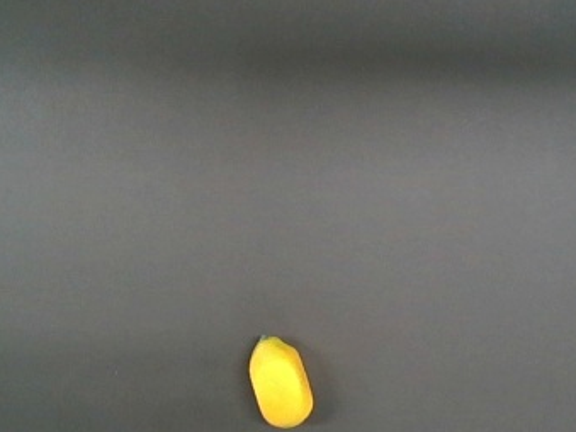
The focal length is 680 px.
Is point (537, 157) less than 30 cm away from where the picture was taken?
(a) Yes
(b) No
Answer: b
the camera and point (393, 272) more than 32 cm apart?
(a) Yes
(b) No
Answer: a
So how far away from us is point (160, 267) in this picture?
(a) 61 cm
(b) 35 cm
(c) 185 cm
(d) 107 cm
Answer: a
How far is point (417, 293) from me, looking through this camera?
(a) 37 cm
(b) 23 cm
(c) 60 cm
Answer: c
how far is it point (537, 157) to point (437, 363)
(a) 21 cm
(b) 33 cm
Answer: a
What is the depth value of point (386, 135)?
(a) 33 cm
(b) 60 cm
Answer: b
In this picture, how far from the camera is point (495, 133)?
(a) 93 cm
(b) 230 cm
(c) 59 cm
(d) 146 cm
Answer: c
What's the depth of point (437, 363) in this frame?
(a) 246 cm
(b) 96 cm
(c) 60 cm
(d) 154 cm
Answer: c
